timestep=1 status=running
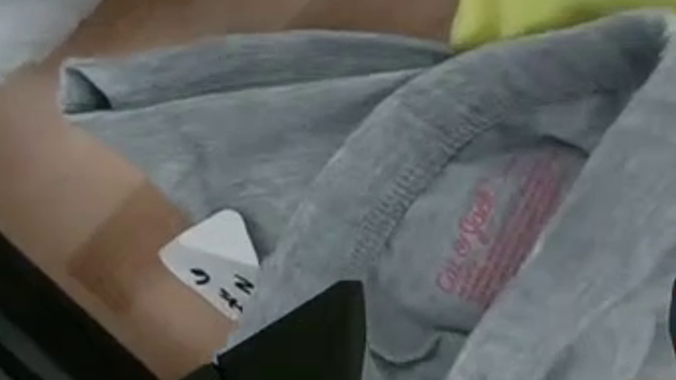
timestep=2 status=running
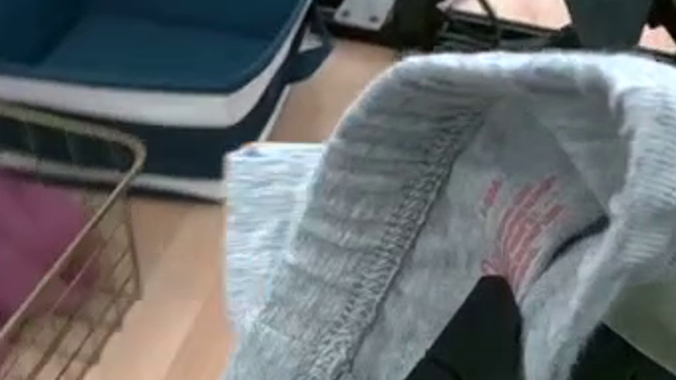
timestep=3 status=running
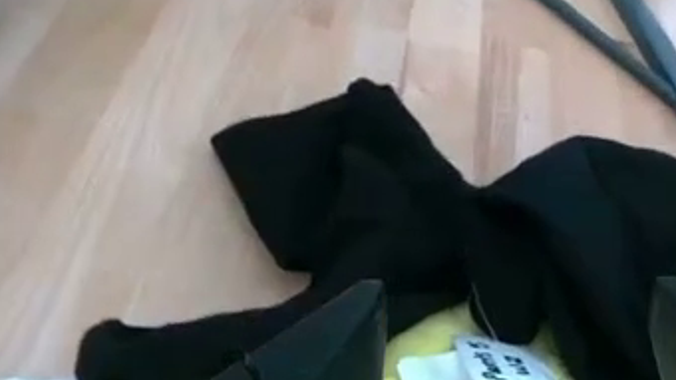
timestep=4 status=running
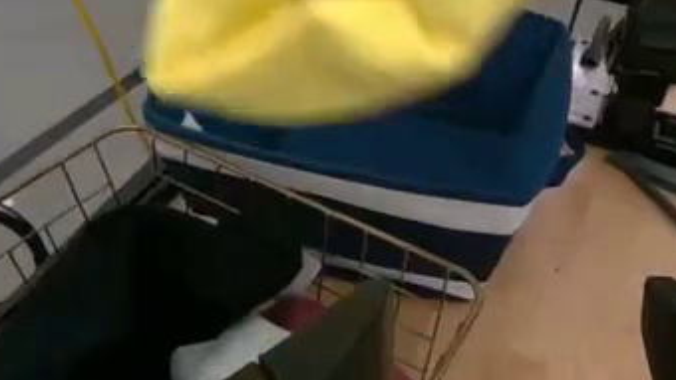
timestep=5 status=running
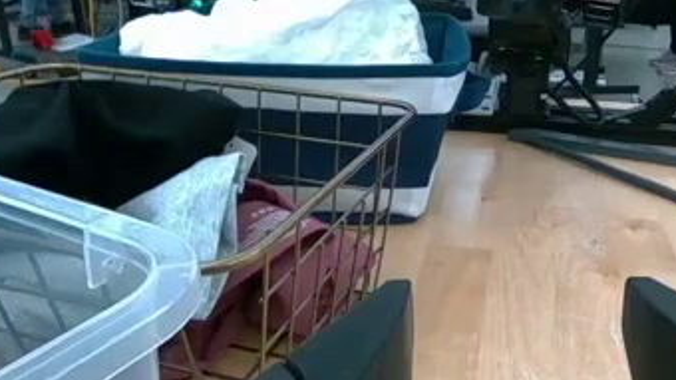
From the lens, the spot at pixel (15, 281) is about 22.0 cm away.
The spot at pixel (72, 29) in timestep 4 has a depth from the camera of 274.6 cm.
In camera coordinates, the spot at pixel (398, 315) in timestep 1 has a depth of 15.5 cm.
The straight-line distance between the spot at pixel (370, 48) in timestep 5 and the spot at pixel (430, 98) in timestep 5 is 9.6 cm.
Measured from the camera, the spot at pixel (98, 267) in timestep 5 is 19.0 cm away.
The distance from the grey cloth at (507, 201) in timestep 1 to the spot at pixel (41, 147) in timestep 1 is 13.4 cm.
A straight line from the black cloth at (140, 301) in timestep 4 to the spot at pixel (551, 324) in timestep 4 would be 29.6 cm long.
